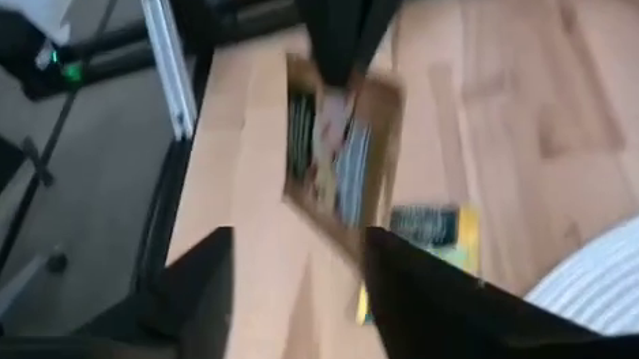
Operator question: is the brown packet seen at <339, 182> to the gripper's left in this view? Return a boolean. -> False
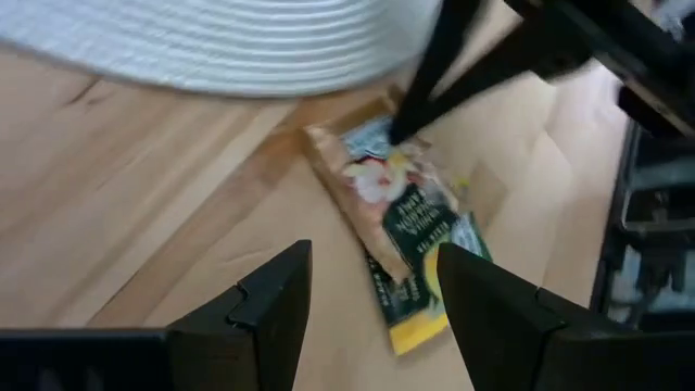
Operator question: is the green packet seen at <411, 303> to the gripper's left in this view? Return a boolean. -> False
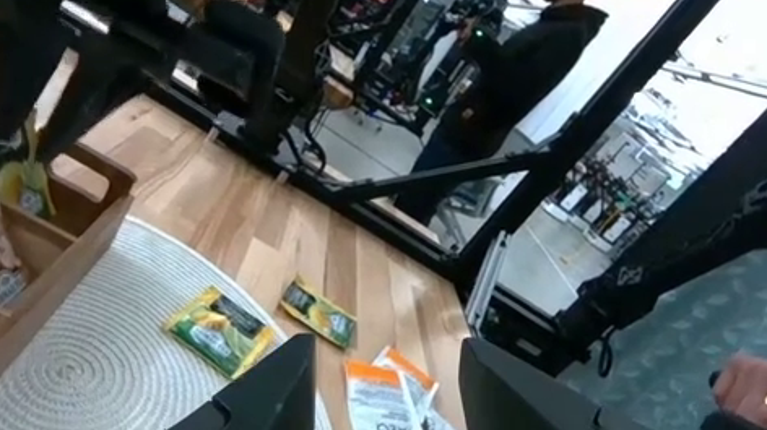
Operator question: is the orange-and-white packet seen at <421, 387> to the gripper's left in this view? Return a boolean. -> False
